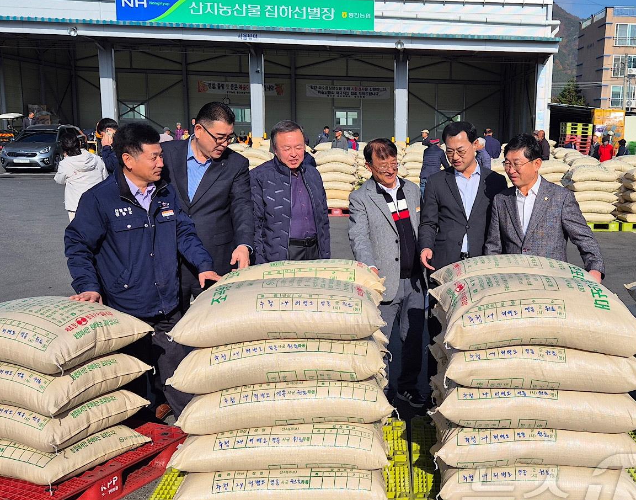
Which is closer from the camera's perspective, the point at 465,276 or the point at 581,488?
the point at 581,488

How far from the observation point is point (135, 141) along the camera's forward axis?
11.2ft

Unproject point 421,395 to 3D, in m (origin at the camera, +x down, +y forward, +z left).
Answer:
(1.04, 4.33, -0.74)

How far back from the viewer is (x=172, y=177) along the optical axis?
4090mm

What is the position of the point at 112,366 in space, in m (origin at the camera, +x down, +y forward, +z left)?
(0.64, 3.24, 1.13)

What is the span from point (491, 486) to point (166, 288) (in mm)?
2107

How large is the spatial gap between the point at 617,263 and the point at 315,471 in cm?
706

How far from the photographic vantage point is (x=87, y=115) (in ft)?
100

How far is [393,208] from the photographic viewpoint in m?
4.16

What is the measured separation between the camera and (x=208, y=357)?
115 inches

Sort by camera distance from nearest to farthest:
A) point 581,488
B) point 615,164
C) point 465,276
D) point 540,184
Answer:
point 581,488 < point 465,276 < point 540,184 < point 615,164

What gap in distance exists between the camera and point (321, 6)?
21.7 meters

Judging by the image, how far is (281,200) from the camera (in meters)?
4.19

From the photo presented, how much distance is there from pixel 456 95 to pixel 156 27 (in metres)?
15.7

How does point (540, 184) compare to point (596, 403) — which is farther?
point (540, 184)

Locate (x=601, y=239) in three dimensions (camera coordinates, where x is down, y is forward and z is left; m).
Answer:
(-0.17, 10.16, -4.72)

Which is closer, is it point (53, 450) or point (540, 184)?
point (53, 450)

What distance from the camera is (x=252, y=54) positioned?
22.4 meters

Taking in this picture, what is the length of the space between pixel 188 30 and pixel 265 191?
61.8ft

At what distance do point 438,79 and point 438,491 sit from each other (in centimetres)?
2922

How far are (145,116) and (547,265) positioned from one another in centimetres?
2909

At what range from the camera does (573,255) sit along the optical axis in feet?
29.2

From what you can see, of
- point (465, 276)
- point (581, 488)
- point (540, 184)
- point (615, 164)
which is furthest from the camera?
point (615, 164)
